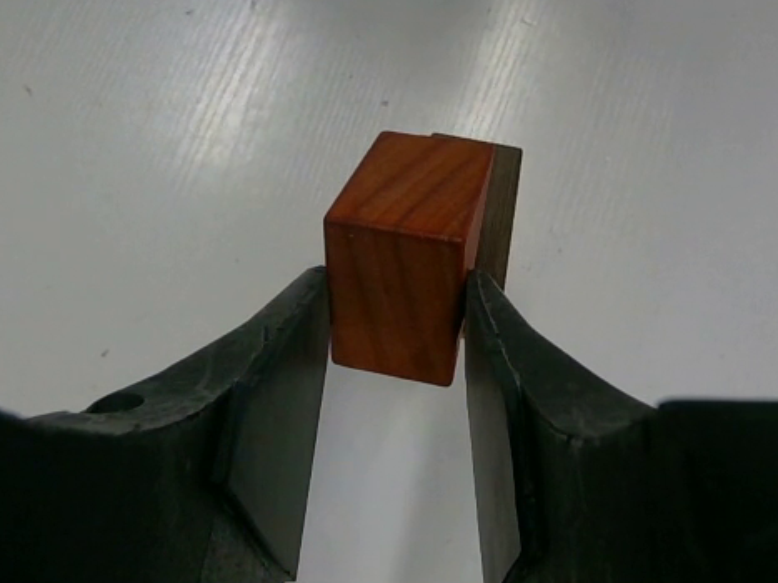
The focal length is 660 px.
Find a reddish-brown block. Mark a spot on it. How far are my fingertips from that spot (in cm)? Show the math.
Where the fingertips would meet: at (396, 286), depth ≈ 14.9 cm
Reddish-brown block: at (403, 217), depth ≈ 13.4 cm
Ahead = object depth - fingertip depth = 13.4 - 14.9 = -1.5 cm
Right of the fingertips ≈ 0.2 cm
Down from the fingertips ≈ -1.6 cm
Total distance = √(ahead² + right² + down²) = √((-1.5)² + 0.2² + (-1.6)²) = 2.2 cm
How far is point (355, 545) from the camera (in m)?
0.309
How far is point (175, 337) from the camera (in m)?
0.316
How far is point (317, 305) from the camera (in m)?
0.129
